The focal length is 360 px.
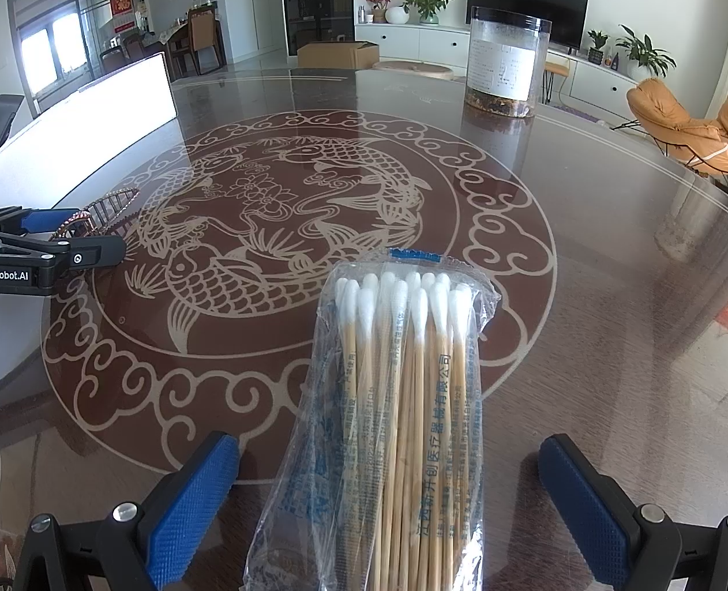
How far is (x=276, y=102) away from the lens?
372 millimetres

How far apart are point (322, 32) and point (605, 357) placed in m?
3.668

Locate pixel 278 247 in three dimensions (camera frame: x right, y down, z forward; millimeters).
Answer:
(-45, -26, 182)

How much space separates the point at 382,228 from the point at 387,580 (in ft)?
0.531

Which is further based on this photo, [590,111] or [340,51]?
[340,51]

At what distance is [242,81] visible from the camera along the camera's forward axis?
0.492m

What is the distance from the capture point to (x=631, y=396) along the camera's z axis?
113mm

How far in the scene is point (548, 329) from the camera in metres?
0.139

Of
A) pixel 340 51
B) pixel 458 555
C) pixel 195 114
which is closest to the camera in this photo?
pixel 458 555

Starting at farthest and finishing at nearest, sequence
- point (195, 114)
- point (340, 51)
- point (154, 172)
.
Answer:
point (340, 51), point (195, 114), point (154, 172)

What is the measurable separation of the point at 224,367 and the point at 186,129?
1.133 feet

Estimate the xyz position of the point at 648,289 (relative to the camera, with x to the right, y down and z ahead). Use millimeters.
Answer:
(159, -8, 153)

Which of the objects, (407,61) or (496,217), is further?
(407,61)

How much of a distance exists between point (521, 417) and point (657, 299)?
12.1cm

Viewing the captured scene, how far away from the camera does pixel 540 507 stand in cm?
9.1

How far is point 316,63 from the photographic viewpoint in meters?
2.535

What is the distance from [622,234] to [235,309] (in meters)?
0.233

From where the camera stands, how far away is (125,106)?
0.318m

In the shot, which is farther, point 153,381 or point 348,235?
point 348,235

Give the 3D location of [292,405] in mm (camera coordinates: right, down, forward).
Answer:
(-26, 39, 123)

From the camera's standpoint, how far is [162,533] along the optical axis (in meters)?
0.055

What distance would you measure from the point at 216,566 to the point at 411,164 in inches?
9.87

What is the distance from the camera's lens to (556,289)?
0.154m
